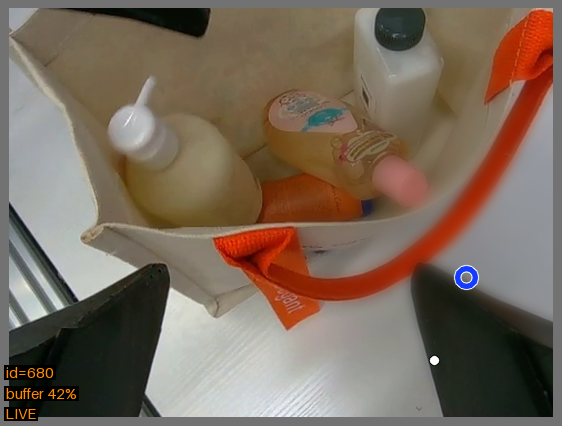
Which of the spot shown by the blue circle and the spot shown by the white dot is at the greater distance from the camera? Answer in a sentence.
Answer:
Ranking the spot shown by the blue circle and the spot shown by the white dot by depth, the farther comes out as the spot shown by the blue circle.
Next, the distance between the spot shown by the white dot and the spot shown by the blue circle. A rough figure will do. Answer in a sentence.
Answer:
The spot shown by the white dot and the spot shown by the blue circle are 0.32 metres apart.
